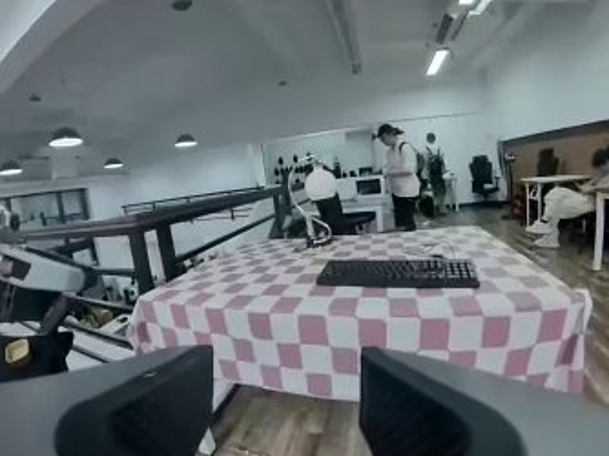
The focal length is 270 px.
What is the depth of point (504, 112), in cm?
464.6
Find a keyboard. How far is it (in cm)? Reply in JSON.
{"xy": [396, 272], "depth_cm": 72.5}
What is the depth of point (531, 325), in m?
0.47
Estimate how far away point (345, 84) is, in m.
5.91
